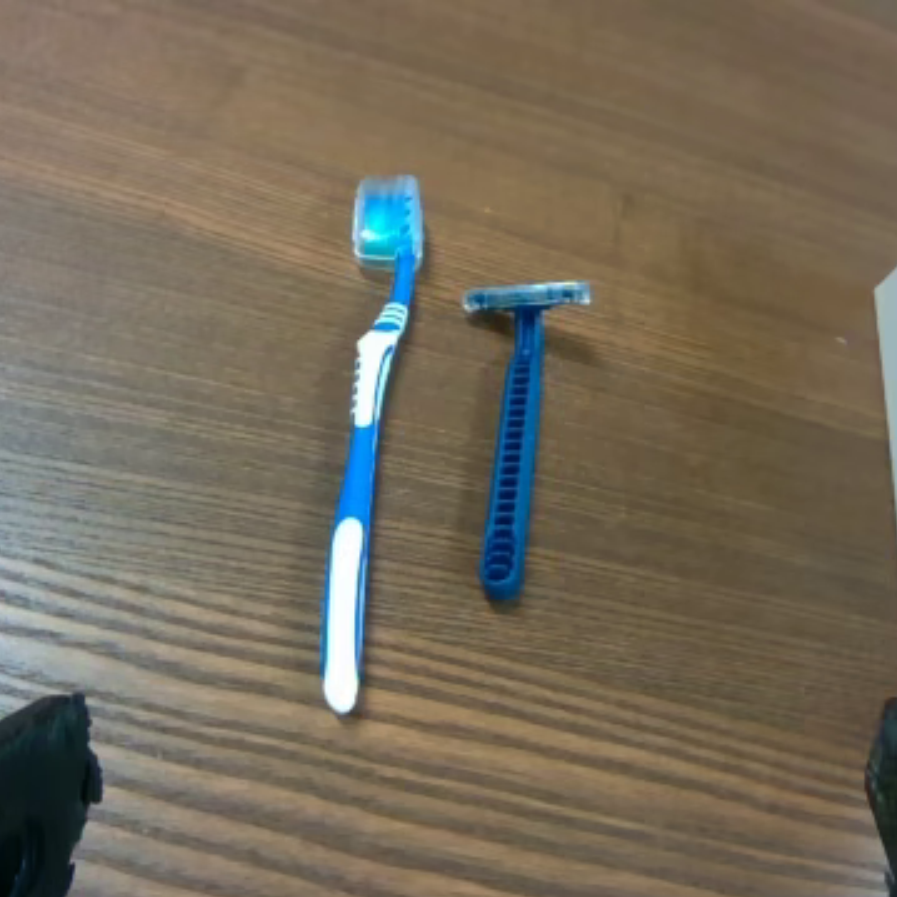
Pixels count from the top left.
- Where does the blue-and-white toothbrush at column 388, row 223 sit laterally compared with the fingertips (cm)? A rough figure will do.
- Left: 3 cm.
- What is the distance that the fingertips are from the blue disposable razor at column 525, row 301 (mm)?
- About 201 mm.
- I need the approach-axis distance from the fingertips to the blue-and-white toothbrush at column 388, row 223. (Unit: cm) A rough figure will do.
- About 22 cm.
